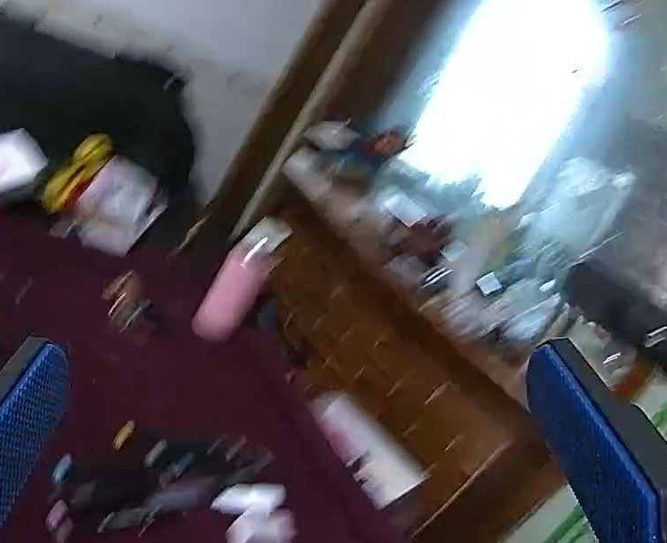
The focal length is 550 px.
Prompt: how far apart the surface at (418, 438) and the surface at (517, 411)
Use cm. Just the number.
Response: 26

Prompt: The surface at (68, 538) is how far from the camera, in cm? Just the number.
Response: 41

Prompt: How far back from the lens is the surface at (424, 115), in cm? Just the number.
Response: 166

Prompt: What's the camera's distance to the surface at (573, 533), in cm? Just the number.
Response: 108

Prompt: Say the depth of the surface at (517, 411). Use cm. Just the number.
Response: 112

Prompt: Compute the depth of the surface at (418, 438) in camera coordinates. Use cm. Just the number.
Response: 126

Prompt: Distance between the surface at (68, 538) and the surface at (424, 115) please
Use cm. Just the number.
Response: 154

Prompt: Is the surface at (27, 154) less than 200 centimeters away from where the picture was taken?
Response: Yes.

